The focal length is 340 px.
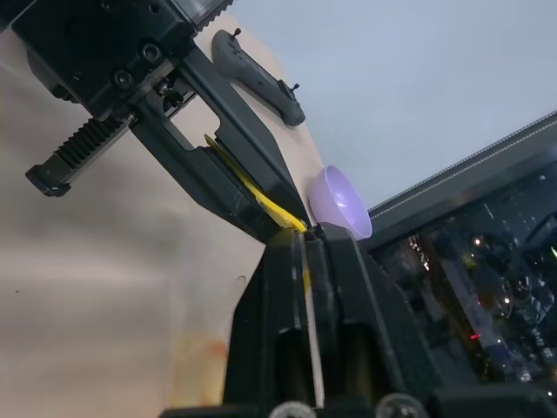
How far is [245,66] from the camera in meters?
0.489

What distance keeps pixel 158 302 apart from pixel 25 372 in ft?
0.265

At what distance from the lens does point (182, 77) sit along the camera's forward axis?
0.384 ft

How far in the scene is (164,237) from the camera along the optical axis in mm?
256

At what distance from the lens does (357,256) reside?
0.244ft

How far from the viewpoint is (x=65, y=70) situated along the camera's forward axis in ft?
0.344

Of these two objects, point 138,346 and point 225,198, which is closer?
point 225,198

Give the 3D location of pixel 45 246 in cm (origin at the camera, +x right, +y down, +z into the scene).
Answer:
(-13.0, 2.1, 19.2)

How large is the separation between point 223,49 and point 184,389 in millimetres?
424

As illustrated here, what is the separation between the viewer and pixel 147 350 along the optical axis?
0.210m

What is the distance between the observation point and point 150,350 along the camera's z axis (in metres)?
0.212

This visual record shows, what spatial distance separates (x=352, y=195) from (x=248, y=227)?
0.427m

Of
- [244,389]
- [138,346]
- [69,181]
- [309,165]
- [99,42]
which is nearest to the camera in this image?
[244,389]

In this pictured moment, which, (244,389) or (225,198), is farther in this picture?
(225,198)

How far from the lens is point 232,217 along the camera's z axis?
12.3cm

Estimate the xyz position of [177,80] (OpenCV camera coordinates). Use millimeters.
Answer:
(-34, -46, 120)

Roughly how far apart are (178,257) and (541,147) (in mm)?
586

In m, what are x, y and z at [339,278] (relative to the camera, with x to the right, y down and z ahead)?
(0.013, 0.014, 0.069)

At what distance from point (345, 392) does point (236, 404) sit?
0.020m

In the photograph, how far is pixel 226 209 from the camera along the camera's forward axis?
0.122m

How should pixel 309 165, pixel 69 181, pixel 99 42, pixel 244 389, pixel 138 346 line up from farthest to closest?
1. pixel 309 165
2. pixel 138 346
3. pixel 69 181
4. pixel 99 42
5. pixel 244 389

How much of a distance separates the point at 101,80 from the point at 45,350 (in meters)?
0.142
